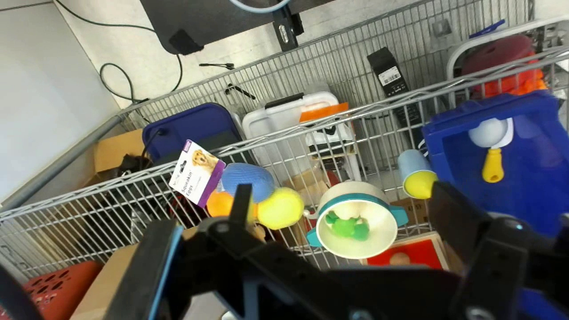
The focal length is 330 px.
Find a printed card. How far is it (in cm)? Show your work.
Position in the image: (198, 173)
Edge pixels: (177, 163), (217, 185)
Apparent size = √((217 - 177)² + (185 - 163)²) = 46 px
Actual size ≈ 7.8 cm
Depth = focal length · actual size / apparent size = 330 · 7.8 / 46 = 56.0 cm
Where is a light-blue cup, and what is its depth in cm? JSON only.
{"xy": [414, 168], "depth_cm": 44.1}
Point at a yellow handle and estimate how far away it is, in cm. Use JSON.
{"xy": [492, 164], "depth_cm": 45.8}
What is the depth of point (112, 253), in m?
0.699
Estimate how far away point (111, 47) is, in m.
1.197
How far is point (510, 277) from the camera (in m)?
0.083
